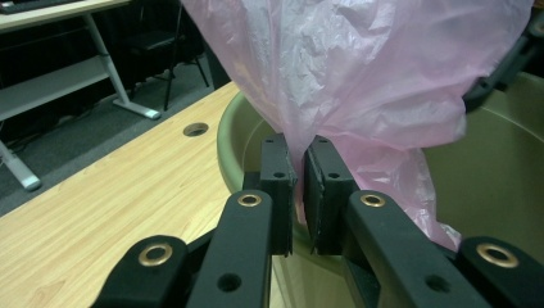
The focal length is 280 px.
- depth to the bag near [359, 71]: 120 mm.
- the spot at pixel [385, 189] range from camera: 150 mm.
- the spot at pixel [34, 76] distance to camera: 1673 mm.
